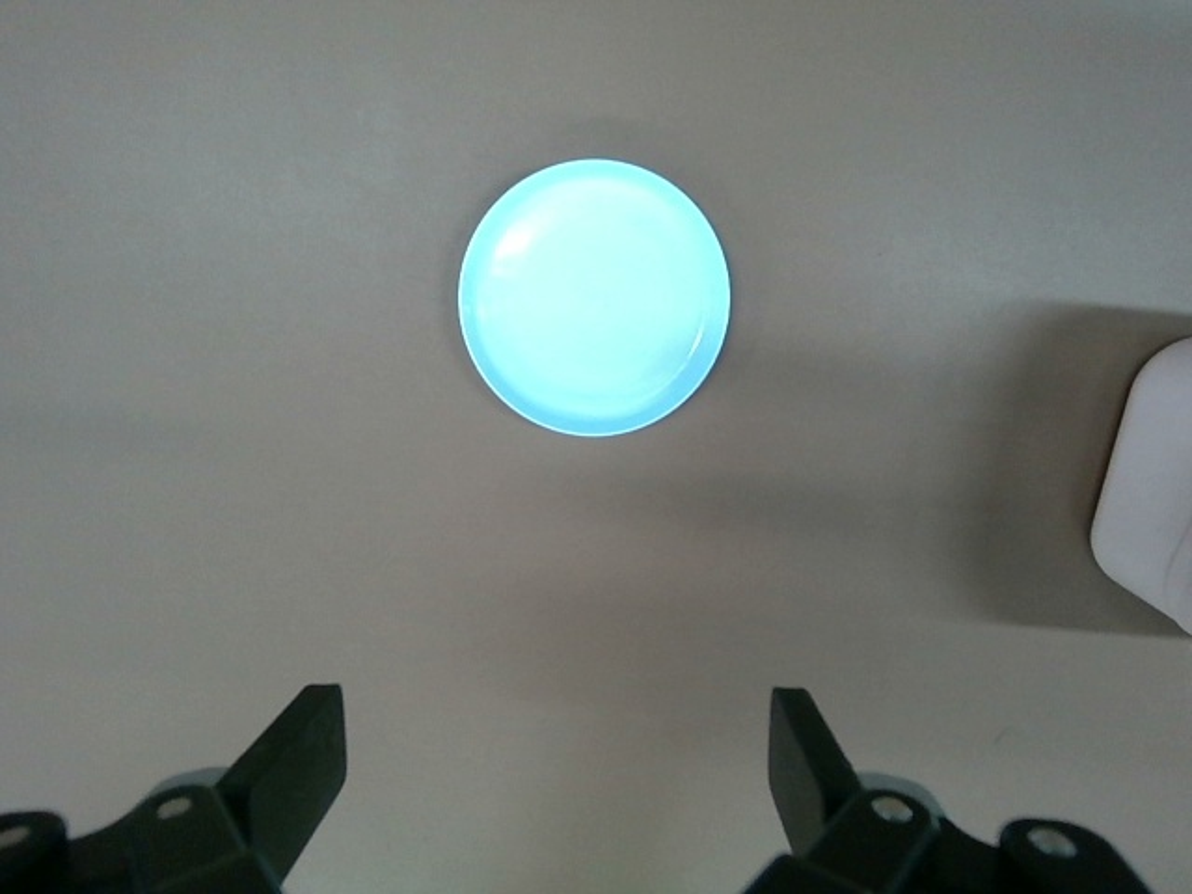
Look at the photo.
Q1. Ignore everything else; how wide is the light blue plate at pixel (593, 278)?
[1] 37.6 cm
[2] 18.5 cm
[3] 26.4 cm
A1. 2

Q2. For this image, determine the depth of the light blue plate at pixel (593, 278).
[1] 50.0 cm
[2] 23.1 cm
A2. 1

